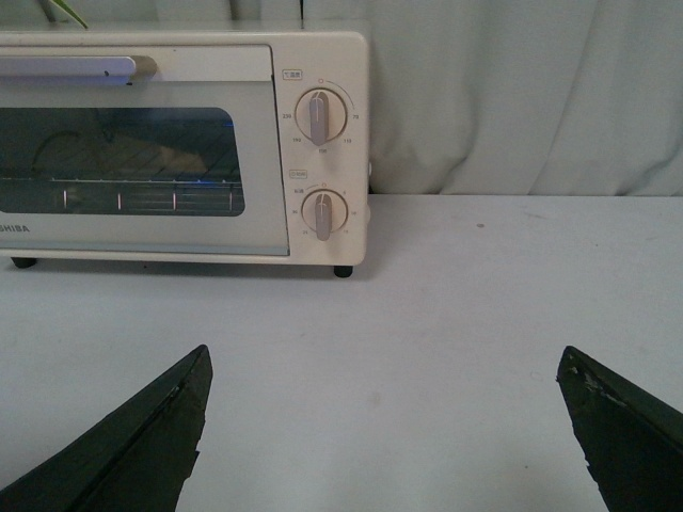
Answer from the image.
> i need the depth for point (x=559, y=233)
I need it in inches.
It's about 18.5 inches away.
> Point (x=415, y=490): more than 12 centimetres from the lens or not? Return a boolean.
true
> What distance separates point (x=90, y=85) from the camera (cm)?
Roughly 28.5 centimetres from the viewpoint.
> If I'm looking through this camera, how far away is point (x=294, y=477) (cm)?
23.1 centimetres, roughly.
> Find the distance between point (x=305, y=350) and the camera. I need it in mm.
314 millimetres or so.
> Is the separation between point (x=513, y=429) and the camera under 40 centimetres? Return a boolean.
true
